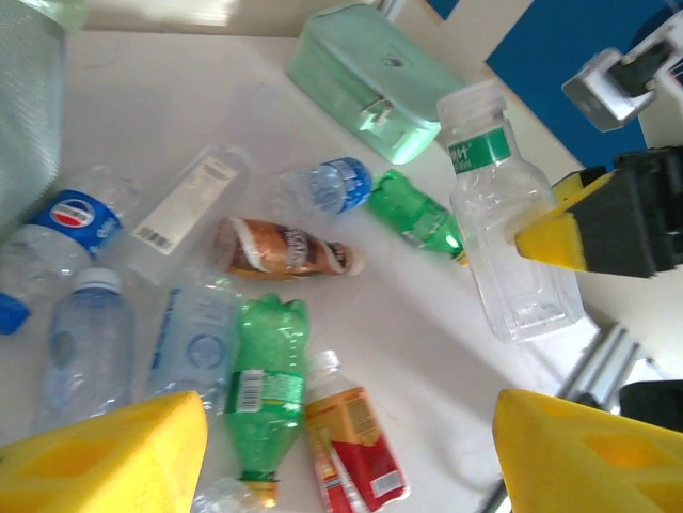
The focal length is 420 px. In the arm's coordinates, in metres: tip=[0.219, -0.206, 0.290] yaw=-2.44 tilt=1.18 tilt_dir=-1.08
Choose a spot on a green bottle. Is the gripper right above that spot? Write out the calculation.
Green bottle: at (261, 374)
Where the gripper would land: below the image
Gap right in the image: about 0.036 m
Gap up in the image: about 0.099 m
Image right, in the arm's axes = (cos(yaw), sin(yaw)) = (cos(-2.44), sin(-2.44)) = (-0.764, -0.645)
Image up, in the arm's axes = (-sin(yaw), cos(yaw)) = (0.645, -0.764)
Move = gap right * image right + gap up * image up = 0.036 * (-0.764, -0.645) + 0.099 * (0.645, -0.764) = (0.036, -0.099) m
Goal = tip + move = (0.219, -0.206) + (0.036, -0.099) = (0.255, -0.305) m
Length of the move = sqrt(0.036^2 + (-0.099)^2) = 0.105 m
Lined up (within 0.02 m)? 0.105 >= 0.02, so no
